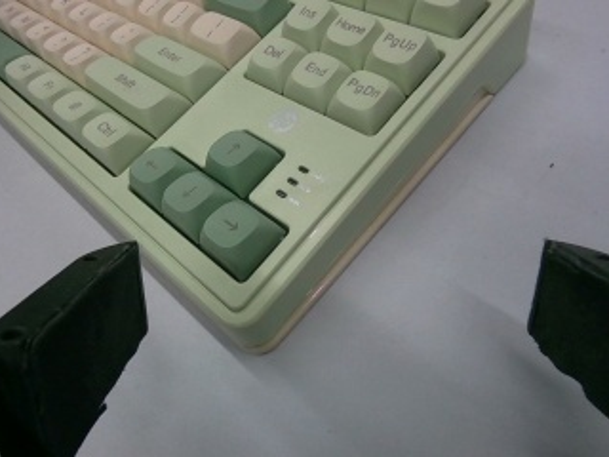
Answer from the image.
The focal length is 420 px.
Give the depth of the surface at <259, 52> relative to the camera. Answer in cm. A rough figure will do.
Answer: 14 cm.
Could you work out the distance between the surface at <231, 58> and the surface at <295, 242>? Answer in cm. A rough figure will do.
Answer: 8 cm.
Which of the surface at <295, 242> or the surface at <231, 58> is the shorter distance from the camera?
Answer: The surface at <295, 242>.
